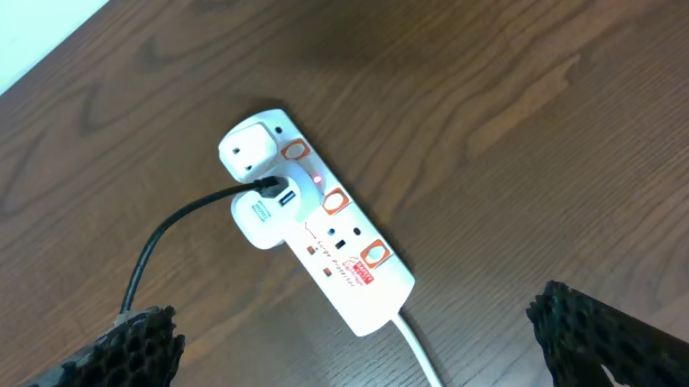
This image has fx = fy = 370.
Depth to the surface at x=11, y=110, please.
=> 38.0 cm.
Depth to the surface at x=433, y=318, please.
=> 30.9 cm.
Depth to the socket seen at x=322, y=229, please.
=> 30.0 cm.
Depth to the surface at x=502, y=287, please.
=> 30.4 cm.
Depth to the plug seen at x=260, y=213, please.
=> 27.6 cm.
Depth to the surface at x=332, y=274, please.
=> 30.0 cm.
